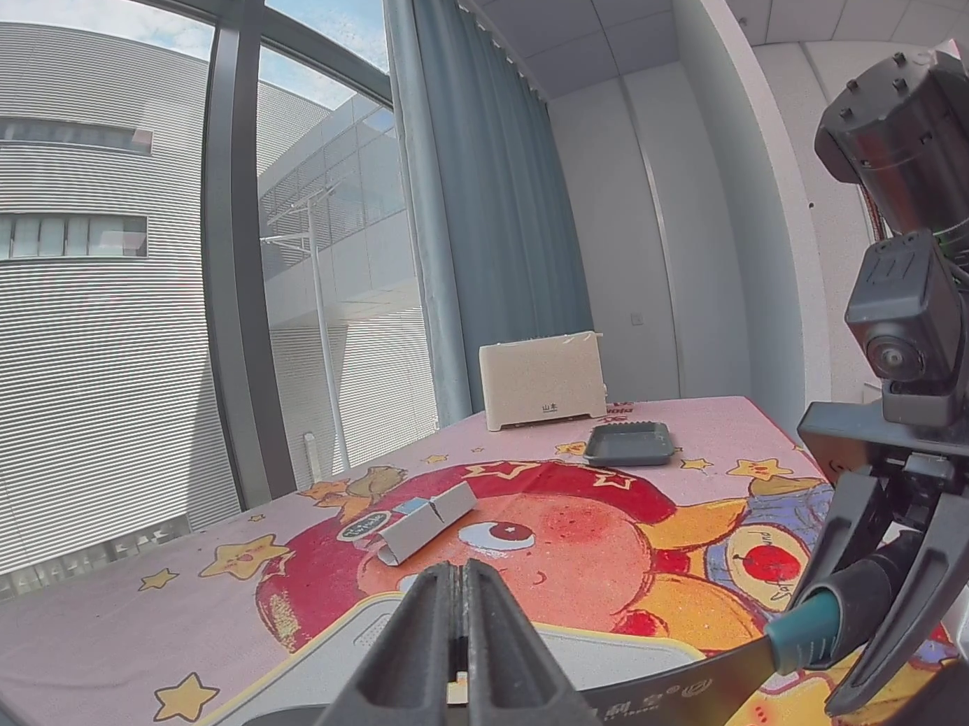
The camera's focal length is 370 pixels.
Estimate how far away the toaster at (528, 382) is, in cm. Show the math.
Real size ≈ 22.0 cm
Edge pixels: (483, 389), (602, 373)
Apparent size = √((602 − 483)² + (389 − 373)²) = 120 px
Depth = focal length × real size ÷ apparent size = 370 × 22.0 ÷ 120 = 67.8 cm
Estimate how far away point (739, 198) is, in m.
1.670
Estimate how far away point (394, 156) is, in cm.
123.5
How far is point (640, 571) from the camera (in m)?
0.200
